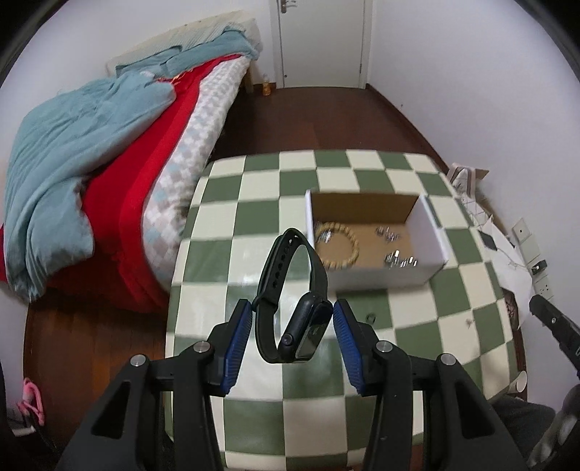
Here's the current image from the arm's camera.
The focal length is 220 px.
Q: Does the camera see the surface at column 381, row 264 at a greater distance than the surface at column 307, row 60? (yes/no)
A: no
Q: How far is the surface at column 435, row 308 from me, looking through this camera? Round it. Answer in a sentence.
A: From the lens, the surface at column 435, row 308 is about 10 inches away.
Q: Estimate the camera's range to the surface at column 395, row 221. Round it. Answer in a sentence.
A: In camera coordinates, the surface at column 395, row 221 has a depth of 13 inches.
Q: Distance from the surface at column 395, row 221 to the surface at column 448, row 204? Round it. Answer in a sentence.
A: Measured point to point, the surface at column 448, row 204 and the surface at column 395, row 221 are 6 inches apart.
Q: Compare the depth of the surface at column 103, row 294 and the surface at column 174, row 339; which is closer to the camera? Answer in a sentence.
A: For the surface at column 103, row 294 versus the surface at column 174, row 339, closer to the camera is the surface at column 174, row 339.
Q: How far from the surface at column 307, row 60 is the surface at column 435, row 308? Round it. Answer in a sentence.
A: The distance from the surface at column 435, row 308 to the surface at column 307, row 60 is 86 inches.
